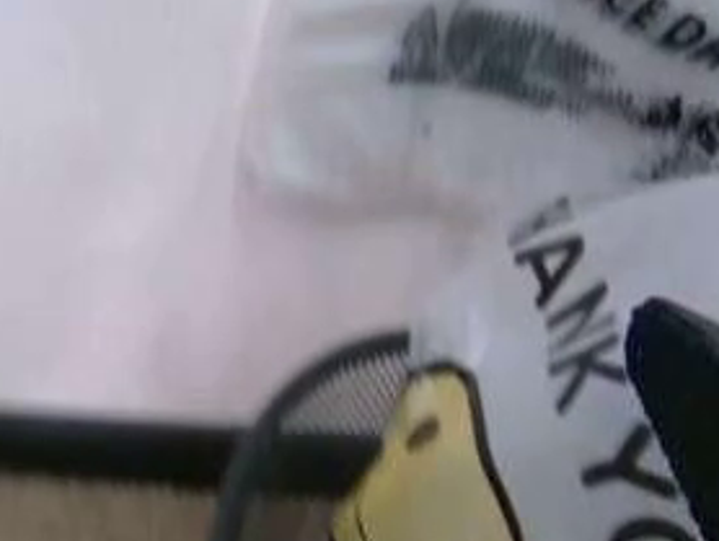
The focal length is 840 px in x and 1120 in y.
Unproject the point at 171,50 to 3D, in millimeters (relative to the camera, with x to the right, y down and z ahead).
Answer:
(-100, -87, 439)

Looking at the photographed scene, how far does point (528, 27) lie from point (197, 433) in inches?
11.84

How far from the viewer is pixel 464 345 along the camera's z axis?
315 mm

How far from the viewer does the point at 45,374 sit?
1.761 ft

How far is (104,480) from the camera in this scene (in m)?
0.59

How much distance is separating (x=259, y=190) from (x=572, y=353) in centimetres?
25.7

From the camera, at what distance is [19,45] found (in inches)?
16.42

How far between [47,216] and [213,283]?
10.9 centimetres

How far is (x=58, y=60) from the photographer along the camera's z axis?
0.43 metres

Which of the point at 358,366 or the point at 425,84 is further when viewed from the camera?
the point at 425,84

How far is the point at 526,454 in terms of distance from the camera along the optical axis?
0.27 metres

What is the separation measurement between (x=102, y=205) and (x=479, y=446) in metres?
0.28

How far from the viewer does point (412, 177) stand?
0.50 m

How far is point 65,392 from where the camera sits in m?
0.55

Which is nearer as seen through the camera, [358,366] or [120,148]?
[358,366]

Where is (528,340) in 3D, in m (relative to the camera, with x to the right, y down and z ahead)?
(0.055, 0.018, 0.293)

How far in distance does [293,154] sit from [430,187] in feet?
0.30

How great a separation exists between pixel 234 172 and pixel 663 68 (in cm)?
22.8

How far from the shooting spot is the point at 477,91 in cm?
48.4

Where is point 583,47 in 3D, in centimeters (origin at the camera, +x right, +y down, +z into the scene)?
(11.4, -8.7, 46.6)
